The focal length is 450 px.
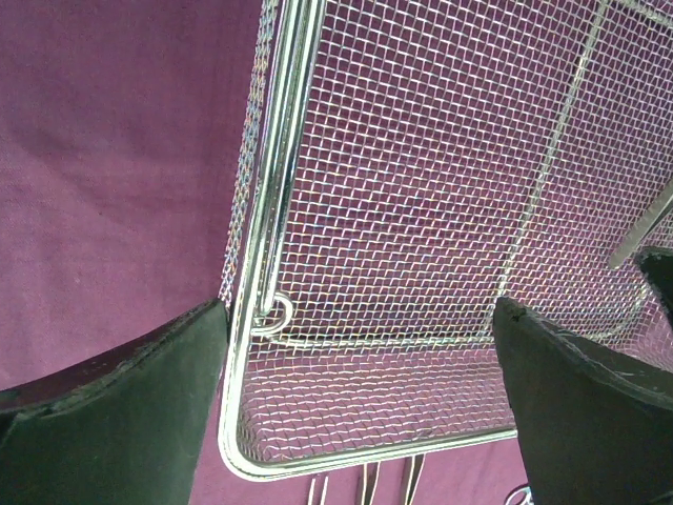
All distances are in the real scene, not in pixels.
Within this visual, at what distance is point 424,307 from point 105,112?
18.6 centimetres

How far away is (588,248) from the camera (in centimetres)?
29.8

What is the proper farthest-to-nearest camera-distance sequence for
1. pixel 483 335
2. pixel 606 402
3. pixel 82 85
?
pixel 483 335 → pixel 82 85 → pixel 606 402

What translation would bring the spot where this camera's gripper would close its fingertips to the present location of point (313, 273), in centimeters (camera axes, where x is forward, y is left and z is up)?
(8.0, 1.9, 0.8)

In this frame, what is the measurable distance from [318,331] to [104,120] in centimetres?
13.9

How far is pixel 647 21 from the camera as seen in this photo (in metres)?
0.24

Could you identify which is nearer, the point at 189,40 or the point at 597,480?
the point at 597,480

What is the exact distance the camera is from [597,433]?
8.0 centimetres

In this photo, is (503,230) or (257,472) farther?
(503,230)

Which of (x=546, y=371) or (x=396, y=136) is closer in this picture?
(x=546, y=371)

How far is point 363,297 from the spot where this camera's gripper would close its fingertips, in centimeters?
9.7

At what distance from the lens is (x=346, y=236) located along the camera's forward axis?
228 millimetres

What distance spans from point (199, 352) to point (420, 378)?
0.559ft

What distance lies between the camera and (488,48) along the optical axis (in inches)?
8.46

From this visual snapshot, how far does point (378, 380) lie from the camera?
25.4 cm

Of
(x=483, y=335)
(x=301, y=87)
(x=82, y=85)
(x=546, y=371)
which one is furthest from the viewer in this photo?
(x=483, y=335)

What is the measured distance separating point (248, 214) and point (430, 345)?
0.585 ft

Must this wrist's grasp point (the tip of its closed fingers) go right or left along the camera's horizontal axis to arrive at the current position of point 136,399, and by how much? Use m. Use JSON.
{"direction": "left", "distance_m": 0.048}

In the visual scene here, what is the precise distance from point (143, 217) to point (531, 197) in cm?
20.8

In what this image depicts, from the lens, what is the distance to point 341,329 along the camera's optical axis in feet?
0.82

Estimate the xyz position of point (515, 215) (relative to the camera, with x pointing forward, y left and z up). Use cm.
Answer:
(26.3, -10.7, 2.2)

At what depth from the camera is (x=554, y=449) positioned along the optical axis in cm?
9.9

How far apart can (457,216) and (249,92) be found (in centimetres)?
12.8

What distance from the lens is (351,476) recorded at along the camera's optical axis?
0.988ft

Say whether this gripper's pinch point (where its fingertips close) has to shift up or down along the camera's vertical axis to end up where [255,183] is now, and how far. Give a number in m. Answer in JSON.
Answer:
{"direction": "up", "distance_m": 0.038}

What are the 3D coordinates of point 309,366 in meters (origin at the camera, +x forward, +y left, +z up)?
(0.246, 0.014, -0.062)

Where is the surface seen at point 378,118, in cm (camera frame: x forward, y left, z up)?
(20.9, -2.0, 6.2)
